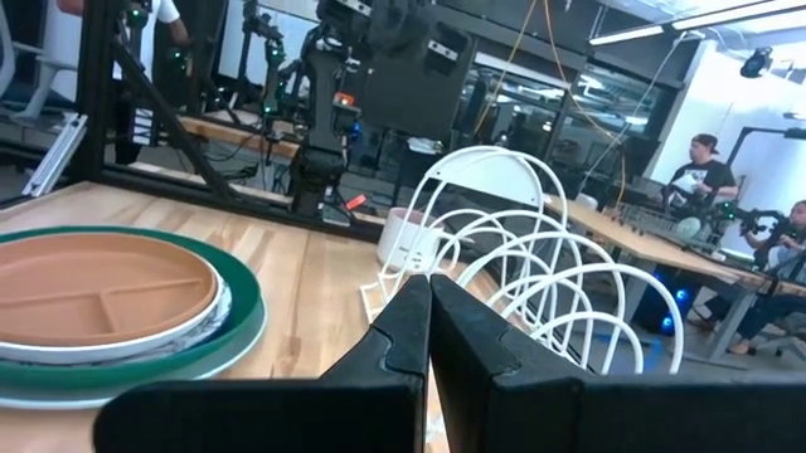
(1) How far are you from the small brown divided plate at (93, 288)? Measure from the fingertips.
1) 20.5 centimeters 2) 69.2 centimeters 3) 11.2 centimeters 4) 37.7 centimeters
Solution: 4)
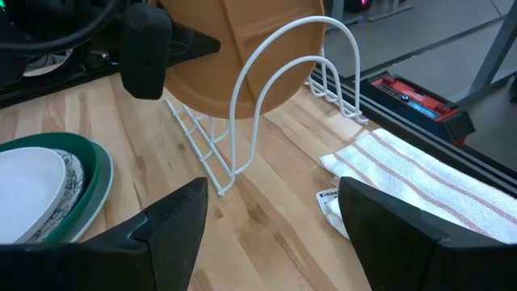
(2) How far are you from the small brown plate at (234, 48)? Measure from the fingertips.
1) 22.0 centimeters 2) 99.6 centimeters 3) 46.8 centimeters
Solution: 1)
